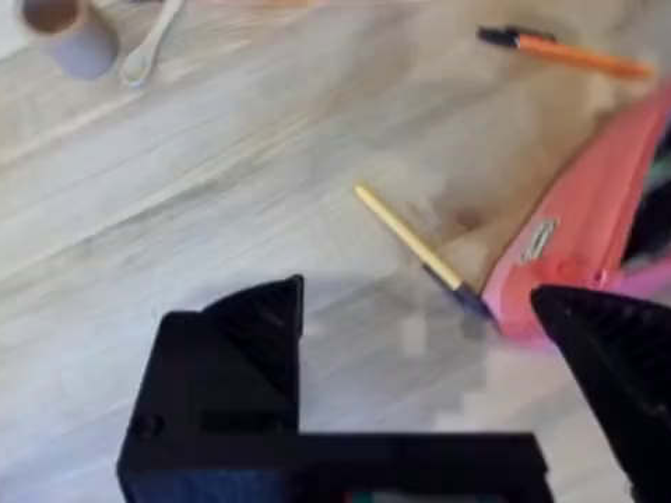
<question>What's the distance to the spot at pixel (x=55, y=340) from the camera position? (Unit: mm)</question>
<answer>The camera is 402 mm from the spot at pixel (x=55, y=340).</answer>
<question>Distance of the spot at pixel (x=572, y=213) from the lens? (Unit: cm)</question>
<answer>The camera is 34.3 cm from the spot at pixel (x=572, y=213).</answer>
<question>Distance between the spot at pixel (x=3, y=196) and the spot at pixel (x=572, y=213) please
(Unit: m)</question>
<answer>Just about 0.448 m.</answer>
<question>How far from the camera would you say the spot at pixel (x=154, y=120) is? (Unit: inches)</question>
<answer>I'd say 17.1 in.</answer>
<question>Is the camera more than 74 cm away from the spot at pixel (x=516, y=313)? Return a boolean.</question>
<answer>False</answer>
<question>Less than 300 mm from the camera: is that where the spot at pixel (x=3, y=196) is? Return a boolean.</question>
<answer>False</answer>
